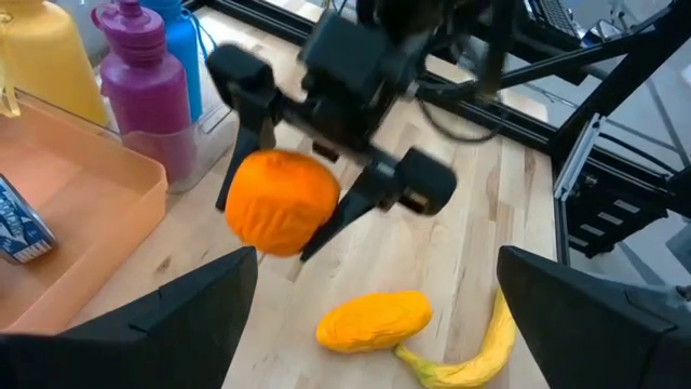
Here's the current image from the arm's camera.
Input: What is the true 3D distance from the orange at (283,202) to the spot at (173,216)? Answer in a sentence.
Output: Measured in 3D, the distance from the orange at (283,202) to the spot at (173,216) is 24.6 centimetres.
Input: Which of these two is further from the camera: the spot at (190,300), the orange at (283,202)? Answer in a sentence.
Output: Of the spot at (190,300) and the orange at (283,202), the more distant from the viewpoint is the orange at (283,202).
Input: Which is the more distant of the spot at (555,366) and the spot at (173,216)? Answer in a sentence.
Output: Looking at the spot at (555,366) and the spot at (173,216), the one further back is the spot at (173,216).
Input: Give the depth of the spot at (242,111) relative to the camera. Answer in a sentence.
Output: From the lens, the spot at (242,111) is about 23.2 centimetres away.
Input: Using depth, how far is the spot at (527,325) from the spot at (471,373)? Answer in a sentence.
Output: The estimated distance from the spot at (471,373) to the spot at (527,325) is 28.6 centimetres.
Input: The spot at (471,373) and the spot at (527,325): which of them is farther from the lens? Answer in a sentence.
Output: From the camera's viewpoint, the farther of the spot at (471,373) and the spot at (527,325) is the spot at (471,373).
Input: Between the spot at (555,366) and the spot at (242,111), how far is it? Answer in a sentence.
Output: Measured point to point, the spot at (242,111) and the spot at (555,366) are 21.5 centimetres apart.
Input: How far is the spot at (190,300) to the spot at (538,325)? Answer in a sentence.
Output: Measured in 3D, the distance from the spot at (190,300) to the spot at (538,325) is 8.3 centimetres.
